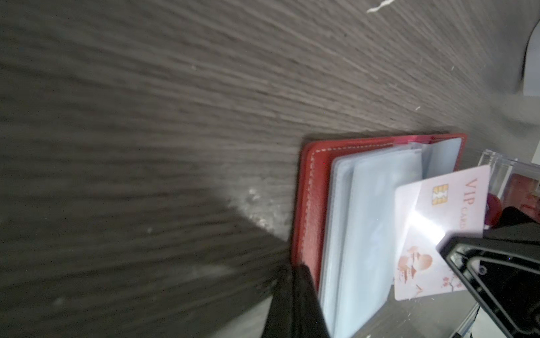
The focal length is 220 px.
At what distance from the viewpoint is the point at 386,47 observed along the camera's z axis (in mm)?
87

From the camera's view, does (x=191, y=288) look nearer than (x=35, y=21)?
No

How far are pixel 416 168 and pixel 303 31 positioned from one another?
0.295ft

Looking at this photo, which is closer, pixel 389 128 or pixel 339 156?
pixel 339 156

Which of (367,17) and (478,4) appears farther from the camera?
(478,4)

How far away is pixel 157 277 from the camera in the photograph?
66 mm

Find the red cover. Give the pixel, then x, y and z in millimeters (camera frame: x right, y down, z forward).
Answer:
[310,203], at (16, 12, 85)

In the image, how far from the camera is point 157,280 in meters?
0.066

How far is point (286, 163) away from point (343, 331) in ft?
0.293

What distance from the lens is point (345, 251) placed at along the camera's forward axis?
0.096m

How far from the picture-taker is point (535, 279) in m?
0.121

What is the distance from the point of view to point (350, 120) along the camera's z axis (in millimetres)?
89

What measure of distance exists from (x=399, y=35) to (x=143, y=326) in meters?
0.134

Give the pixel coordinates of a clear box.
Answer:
(524, 183)

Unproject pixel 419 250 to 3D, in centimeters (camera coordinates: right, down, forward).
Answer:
(8.7, 4.4, 12.6)

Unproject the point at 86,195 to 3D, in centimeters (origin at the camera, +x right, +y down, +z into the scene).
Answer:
(-3.9, 0.5, 5.1)

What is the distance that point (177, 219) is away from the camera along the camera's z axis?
0.209 ft

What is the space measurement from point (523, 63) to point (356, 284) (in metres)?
0.301

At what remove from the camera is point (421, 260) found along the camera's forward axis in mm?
128
